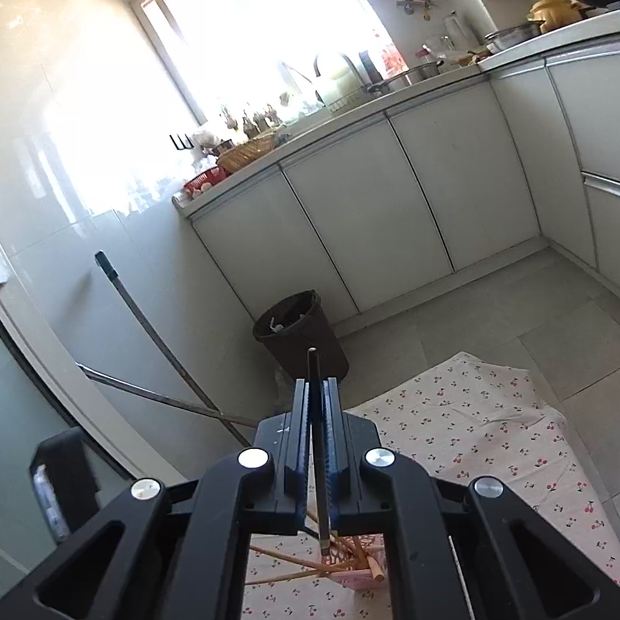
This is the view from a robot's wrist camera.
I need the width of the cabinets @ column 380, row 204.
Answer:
About 39 cm
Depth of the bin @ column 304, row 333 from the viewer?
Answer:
About 108 cm
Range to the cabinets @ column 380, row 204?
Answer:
About 115 cm
